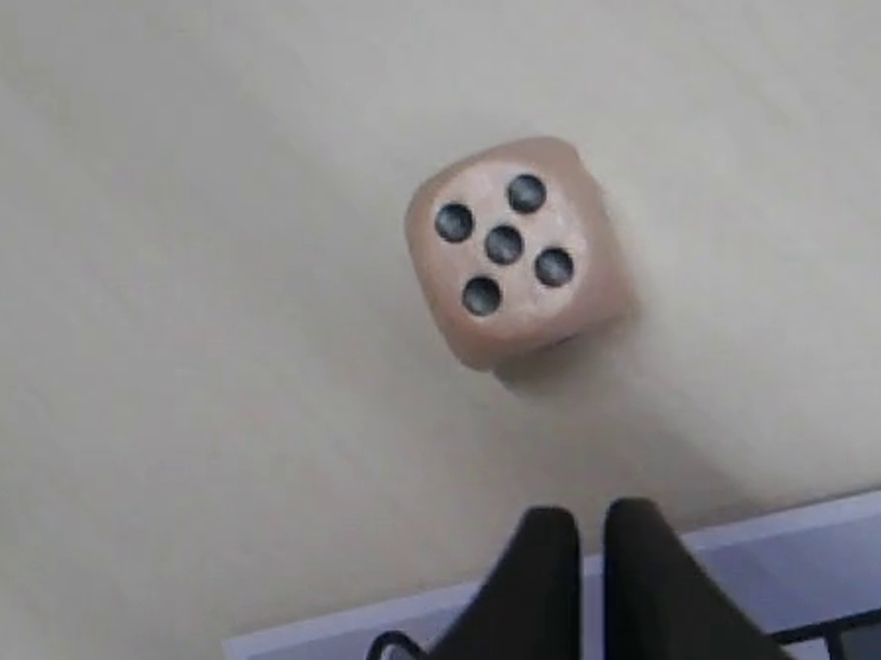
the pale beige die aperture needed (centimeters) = 2.9
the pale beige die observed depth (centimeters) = 14.0
